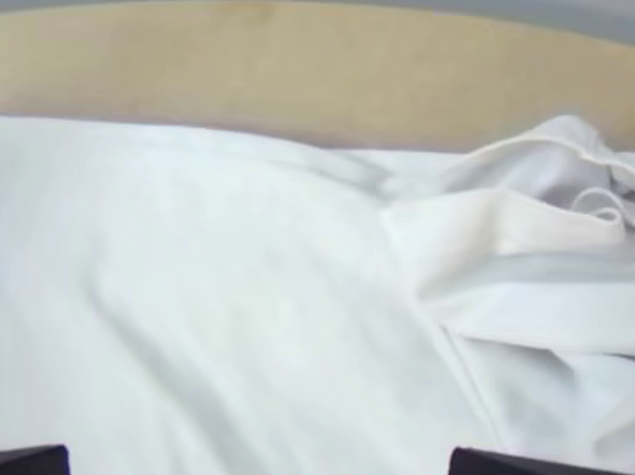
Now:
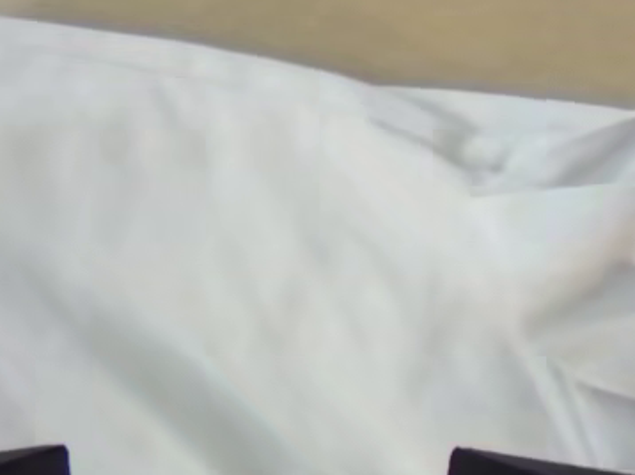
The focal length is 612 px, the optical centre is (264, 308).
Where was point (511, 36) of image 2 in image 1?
[409, 104]
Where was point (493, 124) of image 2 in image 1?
[404, 169]
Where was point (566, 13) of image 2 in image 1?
[450, 83]
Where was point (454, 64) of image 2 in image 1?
[368, 127]
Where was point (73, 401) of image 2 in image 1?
[94, 377]
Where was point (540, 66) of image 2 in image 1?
[428, 123]
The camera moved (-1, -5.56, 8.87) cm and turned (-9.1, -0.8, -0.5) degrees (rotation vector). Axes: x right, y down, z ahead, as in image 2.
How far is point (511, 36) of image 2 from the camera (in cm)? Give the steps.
Same point in image 1: (409, 104)
Lens distortion: too large to triangulate
Estimated depth ≈ 20.5 cm
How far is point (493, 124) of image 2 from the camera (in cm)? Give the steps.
Same point in image 1: (404, 169)
Lens distortion: too large to triangulate
Estimated depth ≈ 20.5 cm
